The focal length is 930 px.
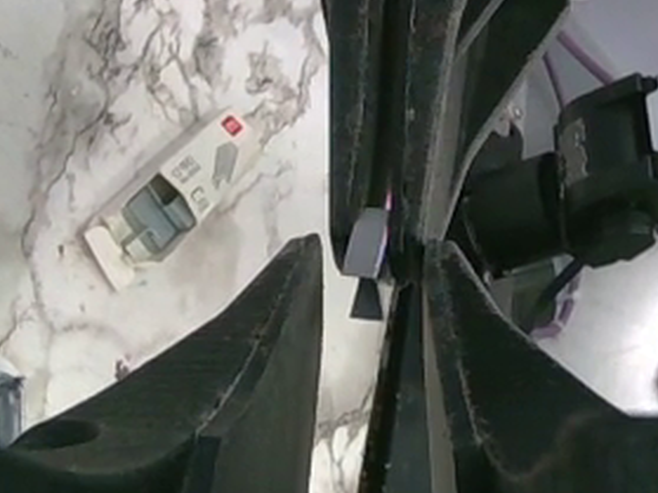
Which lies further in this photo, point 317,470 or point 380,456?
point 380,456

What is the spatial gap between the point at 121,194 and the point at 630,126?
26.4 centimetres

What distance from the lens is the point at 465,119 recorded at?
169mm

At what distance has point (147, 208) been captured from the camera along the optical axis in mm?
389

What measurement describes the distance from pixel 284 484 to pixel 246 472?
2.5 cm

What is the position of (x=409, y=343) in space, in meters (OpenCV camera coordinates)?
(0.045, 0.052, 0.513)

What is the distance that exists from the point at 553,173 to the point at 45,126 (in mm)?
289

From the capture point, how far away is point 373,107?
0.148 m

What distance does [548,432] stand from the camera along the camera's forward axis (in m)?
0.075

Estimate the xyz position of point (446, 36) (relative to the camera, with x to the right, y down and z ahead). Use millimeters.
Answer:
(19, -33, 143)

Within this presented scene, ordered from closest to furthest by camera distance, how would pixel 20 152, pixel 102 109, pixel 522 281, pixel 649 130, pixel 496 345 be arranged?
pixel 496 345
pixel 20 152
pixel 102 109
pixel 649 130
pixel 522 281

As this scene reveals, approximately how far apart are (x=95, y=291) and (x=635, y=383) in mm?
474

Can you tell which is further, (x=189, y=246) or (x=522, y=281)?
(x=522, y=281)

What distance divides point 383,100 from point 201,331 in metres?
0.058

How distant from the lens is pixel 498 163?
0.608m

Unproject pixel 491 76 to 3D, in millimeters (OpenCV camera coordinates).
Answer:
(32, -33, 176)

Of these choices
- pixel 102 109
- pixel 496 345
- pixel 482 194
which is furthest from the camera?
pixel 482 194

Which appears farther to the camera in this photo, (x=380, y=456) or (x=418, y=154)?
(x=380, y=456)

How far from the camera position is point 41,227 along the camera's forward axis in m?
0.360

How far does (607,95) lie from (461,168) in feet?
1.171

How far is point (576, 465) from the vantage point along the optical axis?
0.040 metres

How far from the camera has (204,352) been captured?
0.100 m

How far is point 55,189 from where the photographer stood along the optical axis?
14.49 inches
